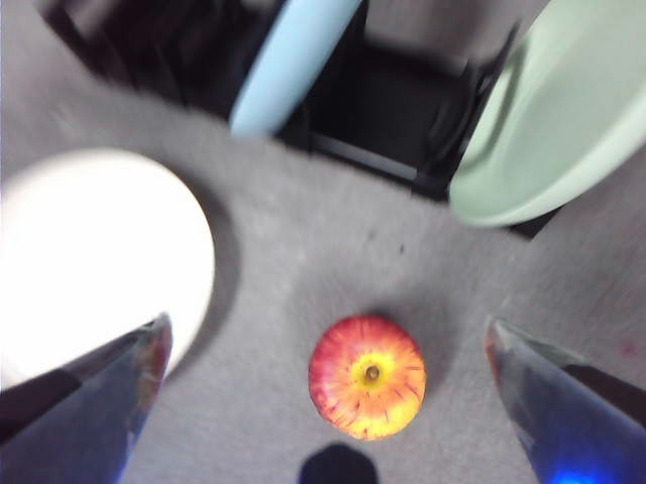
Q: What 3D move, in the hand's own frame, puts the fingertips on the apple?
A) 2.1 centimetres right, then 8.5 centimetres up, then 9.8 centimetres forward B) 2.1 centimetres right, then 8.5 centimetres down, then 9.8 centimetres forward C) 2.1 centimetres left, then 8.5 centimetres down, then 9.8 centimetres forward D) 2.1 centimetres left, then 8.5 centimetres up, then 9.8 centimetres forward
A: B)
